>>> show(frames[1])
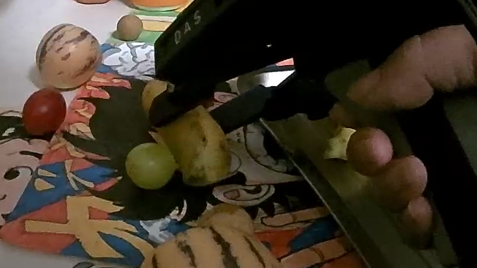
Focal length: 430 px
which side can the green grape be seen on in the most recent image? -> left
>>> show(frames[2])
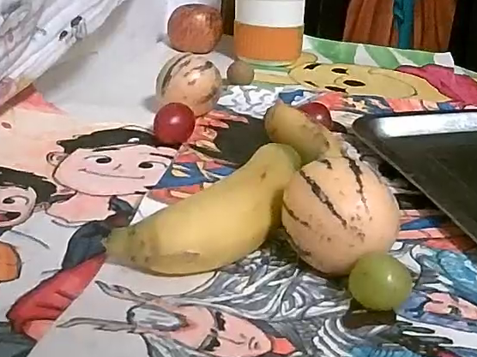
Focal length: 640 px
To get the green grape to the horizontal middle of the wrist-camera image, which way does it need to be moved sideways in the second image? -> left
